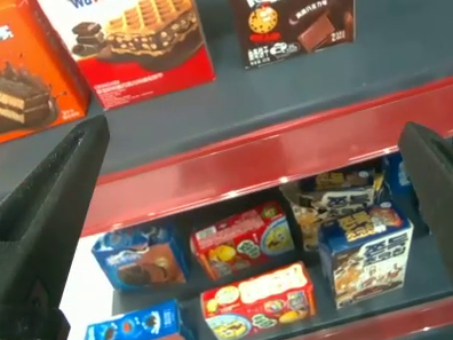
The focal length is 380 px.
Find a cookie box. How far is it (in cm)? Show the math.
Position in the image: (263, 302)
Endpoints: (206, 320), (313, 287)
Span in pixels = sqrt((313 - 206)^2 + (320 - 287)^2) = 112 px
True span: about 15.0 cm
Distance from the camera = focal length * true span / span in pixels = 380 * 15.0 / 112 = 50.9 cm
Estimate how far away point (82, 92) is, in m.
0.314
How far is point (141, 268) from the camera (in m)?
0.618
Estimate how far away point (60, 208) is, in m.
0.093
